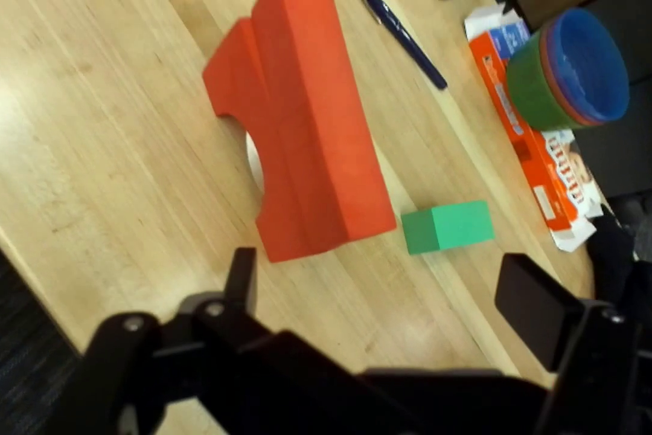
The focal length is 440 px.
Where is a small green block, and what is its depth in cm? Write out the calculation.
Pixel: (448, 226)
Endpoints: (404, 235), (490, 218)
Size in pixels = sqrt((490 - 404)^2 + (235 - 218)^2) = 88 px
Physical size: about 8.3 cm
Distance = focal length * physical size / size in pixels = 440 * 8.3 / 88 = 41.5 cm
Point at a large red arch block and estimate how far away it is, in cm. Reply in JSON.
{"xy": [323, 132], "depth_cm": 23.8}
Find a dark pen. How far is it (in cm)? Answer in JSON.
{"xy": [407, 45], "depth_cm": 44.6}
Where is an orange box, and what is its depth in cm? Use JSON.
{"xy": [527, 139], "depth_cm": 49.5}
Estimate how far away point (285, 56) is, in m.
0.247
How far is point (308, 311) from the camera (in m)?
0.342
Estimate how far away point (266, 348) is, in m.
0.091
